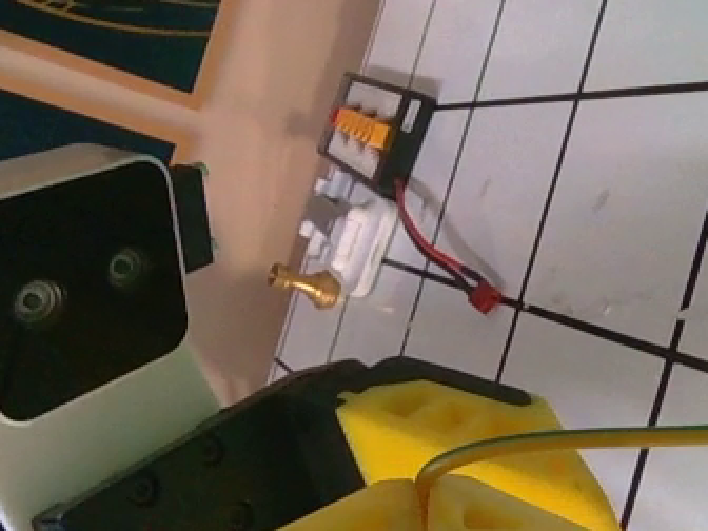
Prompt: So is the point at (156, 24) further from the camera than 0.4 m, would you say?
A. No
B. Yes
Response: B

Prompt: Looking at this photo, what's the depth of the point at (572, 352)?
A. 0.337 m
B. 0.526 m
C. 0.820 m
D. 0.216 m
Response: A

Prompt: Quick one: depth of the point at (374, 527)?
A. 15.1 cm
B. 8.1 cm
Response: B

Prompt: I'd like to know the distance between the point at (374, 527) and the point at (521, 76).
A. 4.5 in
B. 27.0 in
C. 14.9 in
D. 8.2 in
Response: C

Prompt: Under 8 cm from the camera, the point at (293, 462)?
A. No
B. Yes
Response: A

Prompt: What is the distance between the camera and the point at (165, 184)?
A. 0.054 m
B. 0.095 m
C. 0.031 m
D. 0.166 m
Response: D

